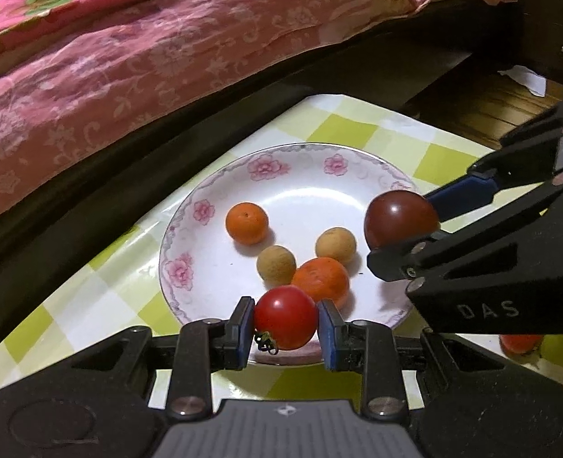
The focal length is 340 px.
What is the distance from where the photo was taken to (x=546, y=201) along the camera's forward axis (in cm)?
7.8

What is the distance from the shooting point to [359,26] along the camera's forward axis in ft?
1.309

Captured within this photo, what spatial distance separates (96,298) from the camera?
239mm

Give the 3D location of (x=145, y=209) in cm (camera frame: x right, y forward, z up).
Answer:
(-12.8, 29.8, 1.8)

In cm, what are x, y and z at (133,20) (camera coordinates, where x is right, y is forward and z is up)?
(-14.1, 25.0, 19.6)

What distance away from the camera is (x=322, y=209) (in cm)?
26.0

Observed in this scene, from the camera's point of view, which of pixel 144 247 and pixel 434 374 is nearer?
pixel 434 374

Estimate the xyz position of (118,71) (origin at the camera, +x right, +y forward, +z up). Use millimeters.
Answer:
(-140, 241, 134)

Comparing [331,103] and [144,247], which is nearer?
[144,247]

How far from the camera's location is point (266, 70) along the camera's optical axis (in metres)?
0.341

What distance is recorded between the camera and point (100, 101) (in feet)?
0.780

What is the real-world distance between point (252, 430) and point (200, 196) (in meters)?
0.225

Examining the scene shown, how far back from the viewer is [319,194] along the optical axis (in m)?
0.270

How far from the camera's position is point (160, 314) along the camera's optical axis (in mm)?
227

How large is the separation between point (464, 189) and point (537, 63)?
1.406 metres

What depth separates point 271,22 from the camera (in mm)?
316

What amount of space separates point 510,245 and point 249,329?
0.096m

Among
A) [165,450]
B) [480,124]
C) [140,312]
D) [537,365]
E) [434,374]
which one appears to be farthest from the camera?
[480,124]

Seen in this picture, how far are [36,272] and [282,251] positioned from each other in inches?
8.68

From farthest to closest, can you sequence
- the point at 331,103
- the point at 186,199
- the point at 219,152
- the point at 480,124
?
the point at 480,124 > the point at 331,103 > the point at 219,152 > the point at 186,199

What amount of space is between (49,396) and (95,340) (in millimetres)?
192

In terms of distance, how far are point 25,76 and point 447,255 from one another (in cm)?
32.1

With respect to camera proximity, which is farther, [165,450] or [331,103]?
[331,103]
